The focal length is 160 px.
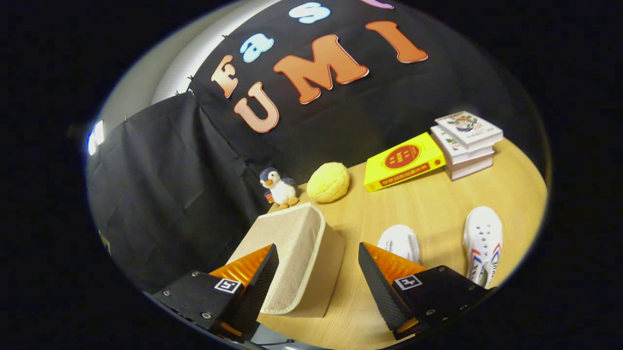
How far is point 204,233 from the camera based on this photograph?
0.793 meters

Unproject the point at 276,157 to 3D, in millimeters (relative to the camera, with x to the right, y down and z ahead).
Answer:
(-255, -172, 986)

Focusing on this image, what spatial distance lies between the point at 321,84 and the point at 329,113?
0.545 feet

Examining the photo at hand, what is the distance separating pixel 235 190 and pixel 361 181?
0.939m

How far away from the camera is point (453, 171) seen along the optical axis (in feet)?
1.040

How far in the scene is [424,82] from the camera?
41.8cm

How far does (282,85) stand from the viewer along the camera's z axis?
63.7 centimetres

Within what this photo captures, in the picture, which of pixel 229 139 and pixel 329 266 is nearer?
pixel 329 266

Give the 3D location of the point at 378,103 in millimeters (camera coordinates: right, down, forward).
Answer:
(264, -381, 573)

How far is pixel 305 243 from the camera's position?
255mm

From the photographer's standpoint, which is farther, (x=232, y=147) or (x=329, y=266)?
(x=232, y=147)

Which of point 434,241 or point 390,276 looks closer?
point 390,276

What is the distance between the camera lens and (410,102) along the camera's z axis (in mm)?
512

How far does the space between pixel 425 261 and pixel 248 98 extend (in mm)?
1079

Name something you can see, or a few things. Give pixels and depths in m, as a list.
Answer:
- wooden table (429,204): 0.326 m

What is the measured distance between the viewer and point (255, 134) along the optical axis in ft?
2.992

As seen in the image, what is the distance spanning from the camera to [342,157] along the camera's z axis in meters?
0.813

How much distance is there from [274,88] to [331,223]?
0.757 meters
